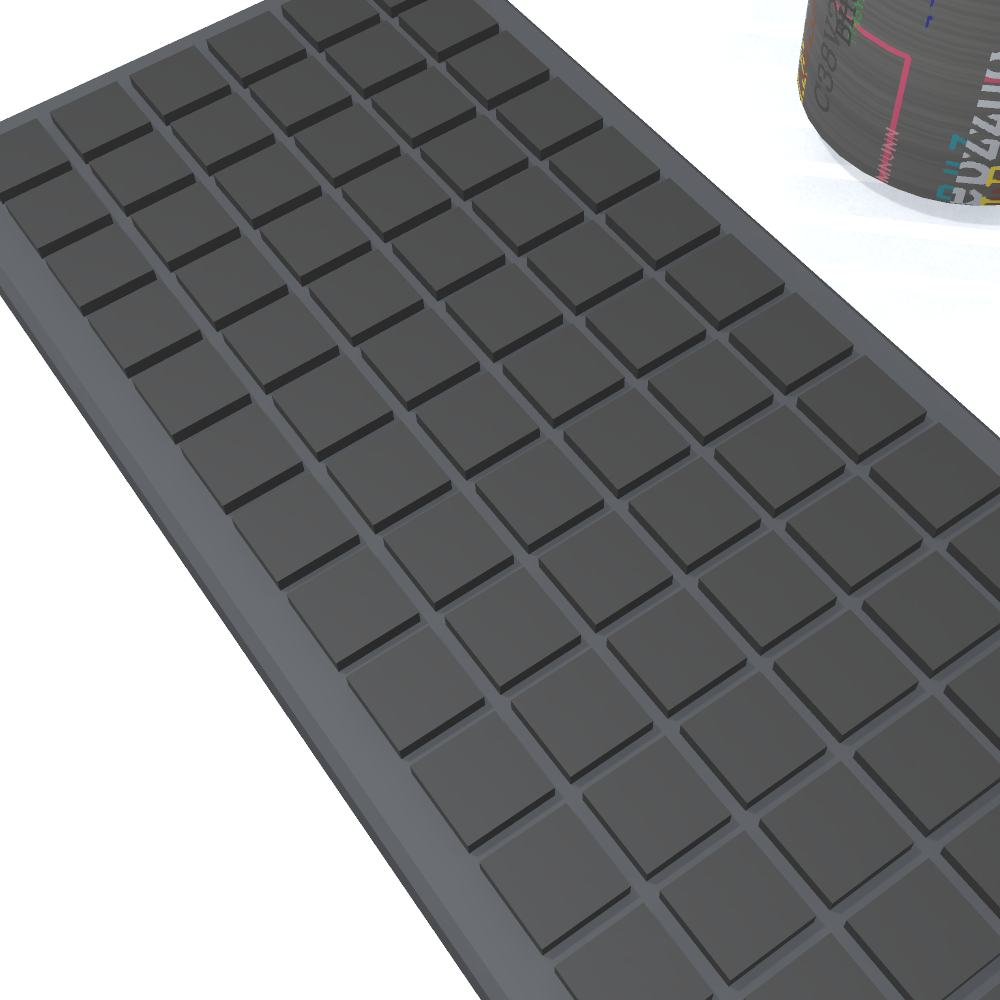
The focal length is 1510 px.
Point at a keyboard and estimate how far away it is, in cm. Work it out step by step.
Position in the image: (539, 500)
Edge pixels: (283, 708), (860, 314)
Size in pixels = √((860 − 283)² + (708 − 314)²) = 699 px
Physical size ≈ 12.9 cm
Depth = focal length × physical size ÷ size in pixels = 1510 × 12.9 ÷ 699 = 27.9 cm
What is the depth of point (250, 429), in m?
0.271
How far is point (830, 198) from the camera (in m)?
0.320
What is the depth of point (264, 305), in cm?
29.1
